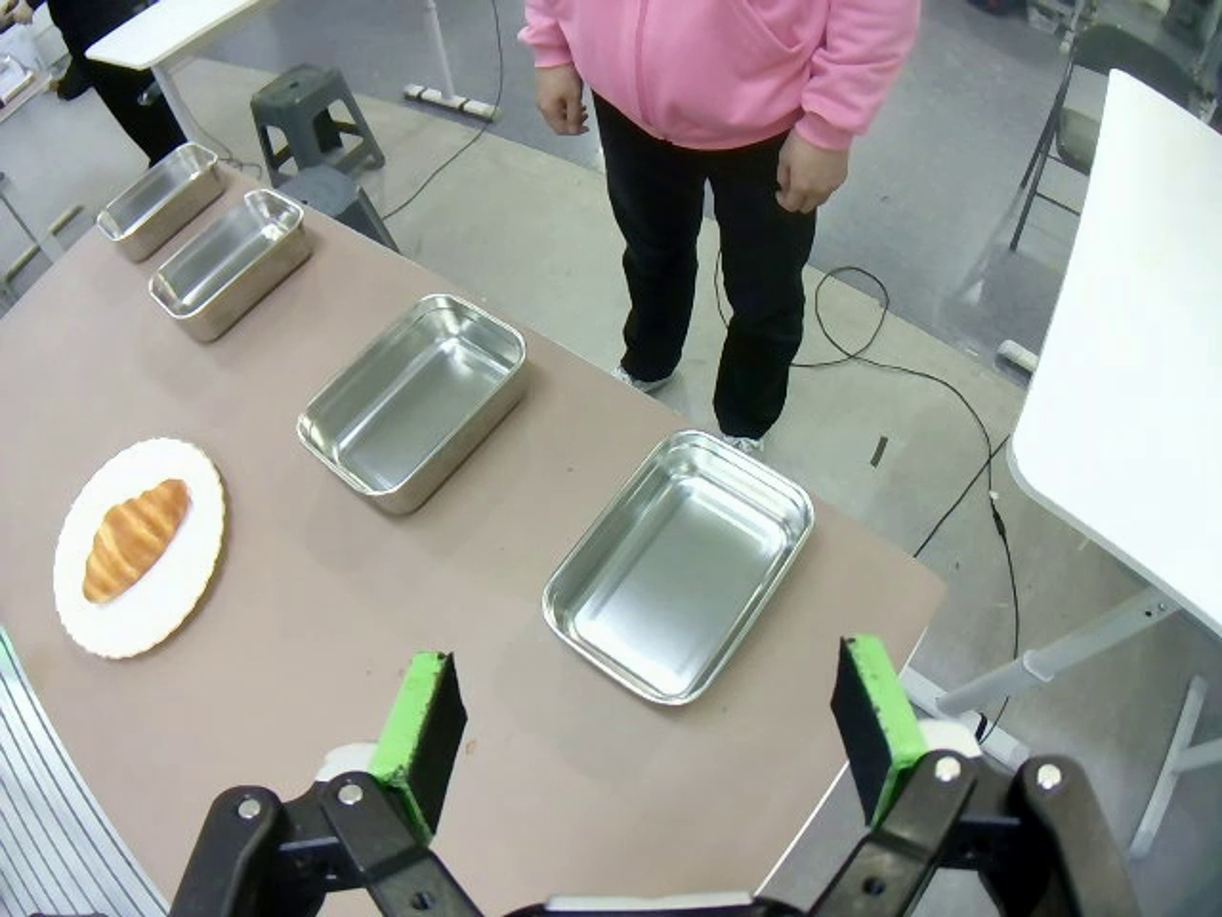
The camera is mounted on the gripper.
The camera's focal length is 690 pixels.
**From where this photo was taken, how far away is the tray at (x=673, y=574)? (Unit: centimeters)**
52

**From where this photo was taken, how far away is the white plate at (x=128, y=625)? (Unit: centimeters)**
49

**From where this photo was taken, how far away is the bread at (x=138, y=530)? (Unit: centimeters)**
52

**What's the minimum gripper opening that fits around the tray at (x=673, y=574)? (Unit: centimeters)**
13

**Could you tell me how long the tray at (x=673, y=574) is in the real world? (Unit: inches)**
7

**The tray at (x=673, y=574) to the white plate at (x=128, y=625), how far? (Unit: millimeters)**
477

